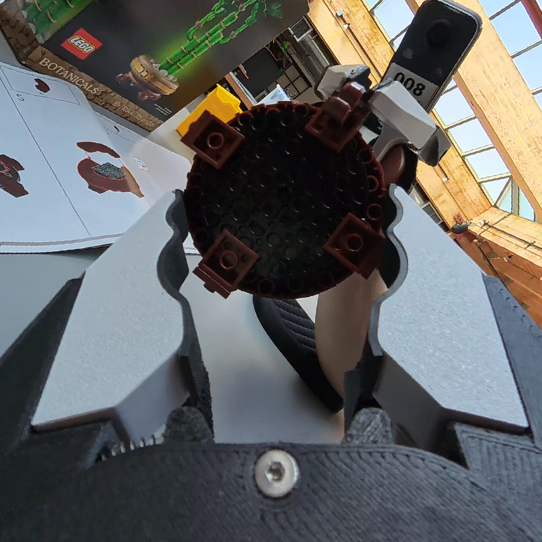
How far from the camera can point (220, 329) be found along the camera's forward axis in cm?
34.0

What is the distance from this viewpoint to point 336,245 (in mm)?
131

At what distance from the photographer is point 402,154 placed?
19.9cm

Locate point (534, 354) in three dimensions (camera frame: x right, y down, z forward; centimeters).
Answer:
(5.1, 1.5, 7.1)

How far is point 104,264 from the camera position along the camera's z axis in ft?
0.316

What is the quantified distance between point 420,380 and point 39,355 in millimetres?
72

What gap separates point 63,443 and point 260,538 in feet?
0.115

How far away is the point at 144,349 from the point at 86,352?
0.011m

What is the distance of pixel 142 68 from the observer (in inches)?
14.32

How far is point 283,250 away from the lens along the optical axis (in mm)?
134

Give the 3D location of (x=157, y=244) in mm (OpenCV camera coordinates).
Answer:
(-31, -9, 102)

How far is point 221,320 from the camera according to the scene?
35.2cm

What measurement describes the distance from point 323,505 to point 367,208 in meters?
0.102

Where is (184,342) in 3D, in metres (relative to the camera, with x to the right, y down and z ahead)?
(-0.017, 0.013, 0.077)

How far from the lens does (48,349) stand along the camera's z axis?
0.077 m

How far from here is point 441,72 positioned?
0.234m
